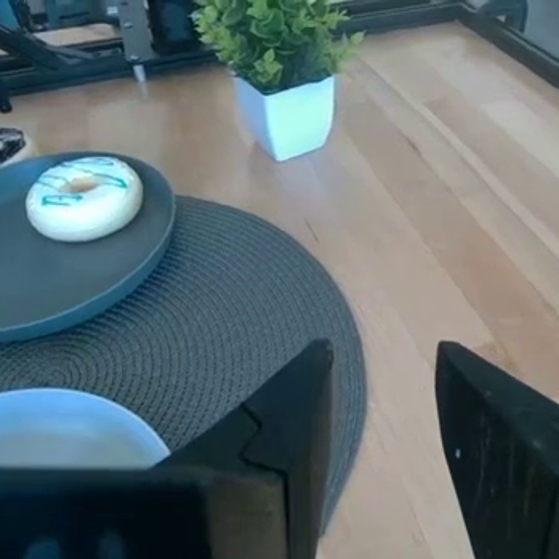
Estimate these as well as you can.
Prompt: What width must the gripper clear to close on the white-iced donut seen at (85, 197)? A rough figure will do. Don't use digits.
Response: eighty-one millimetres

